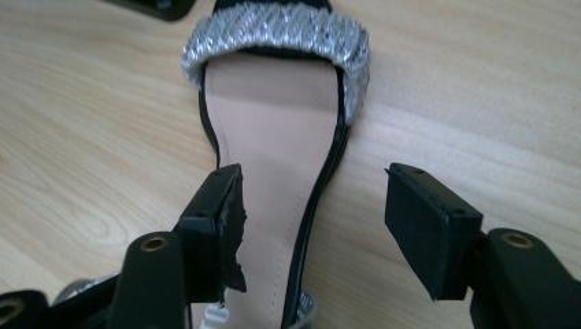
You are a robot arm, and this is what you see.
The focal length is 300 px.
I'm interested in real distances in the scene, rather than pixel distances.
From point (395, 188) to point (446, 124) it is 3.2 inches.
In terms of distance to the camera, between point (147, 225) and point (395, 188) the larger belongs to point (147, 225).
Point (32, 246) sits 7.1 inches from the camera.
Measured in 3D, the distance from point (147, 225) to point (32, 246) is 3.0 inches.
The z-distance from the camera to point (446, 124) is 6.1 inches.
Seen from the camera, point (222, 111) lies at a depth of 6.4 inches.
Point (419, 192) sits 3.2 inches from the camera.
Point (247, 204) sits 5.2 inches from the camera.
